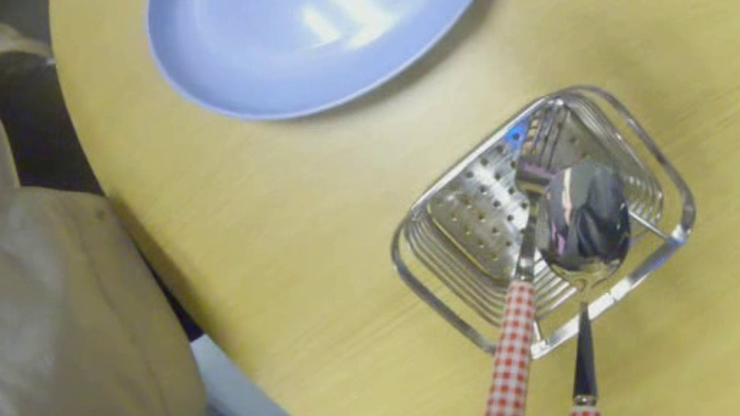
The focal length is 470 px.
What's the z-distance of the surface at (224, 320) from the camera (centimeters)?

33.5

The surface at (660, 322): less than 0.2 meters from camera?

no

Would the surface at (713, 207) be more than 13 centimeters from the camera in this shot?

yes

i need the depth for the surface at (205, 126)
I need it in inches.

11.9

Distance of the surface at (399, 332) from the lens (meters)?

0.298

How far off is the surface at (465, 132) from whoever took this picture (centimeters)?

26.2

